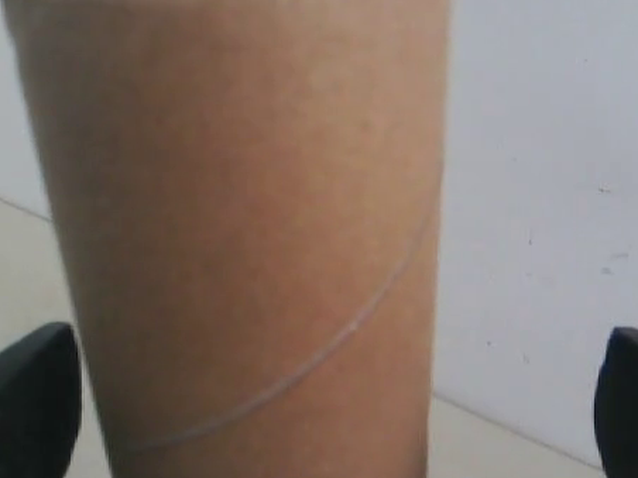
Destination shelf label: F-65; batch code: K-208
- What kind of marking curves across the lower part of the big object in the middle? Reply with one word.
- Line
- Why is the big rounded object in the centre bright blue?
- It isn't blue; it's a brownish-orange colour.
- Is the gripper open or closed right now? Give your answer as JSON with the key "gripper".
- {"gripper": "open"}
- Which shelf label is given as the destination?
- The destination shelf label is F-65.
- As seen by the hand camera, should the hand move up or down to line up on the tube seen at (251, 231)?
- up
